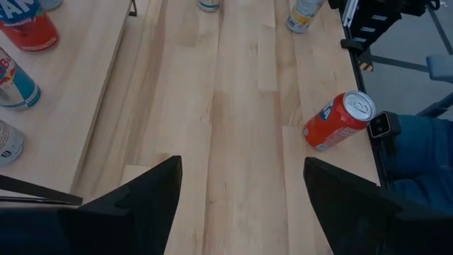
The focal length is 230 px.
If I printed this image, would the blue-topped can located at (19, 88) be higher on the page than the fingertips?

Yes

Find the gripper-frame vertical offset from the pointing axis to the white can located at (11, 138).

Down: 5.2 centimeters

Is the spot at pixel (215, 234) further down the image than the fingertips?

Yes

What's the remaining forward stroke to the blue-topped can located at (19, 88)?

Around 20.4 centimeters

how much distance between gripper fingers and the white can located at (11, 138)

Around 33.2 centimeters

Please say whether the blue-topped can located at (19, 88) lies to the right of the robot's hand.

No

